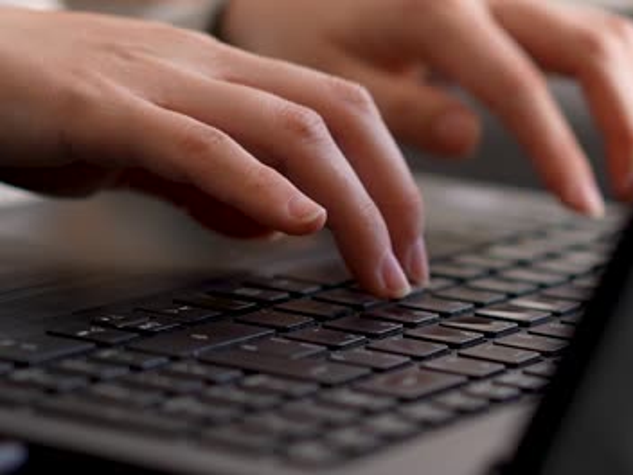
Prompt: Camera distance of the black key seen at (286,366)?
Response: About 0.411 meters.

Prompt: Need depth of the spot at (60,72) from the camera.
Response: About 0.513 meters.

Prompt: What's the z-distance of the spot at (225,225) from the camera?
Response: About 0.570 meters.

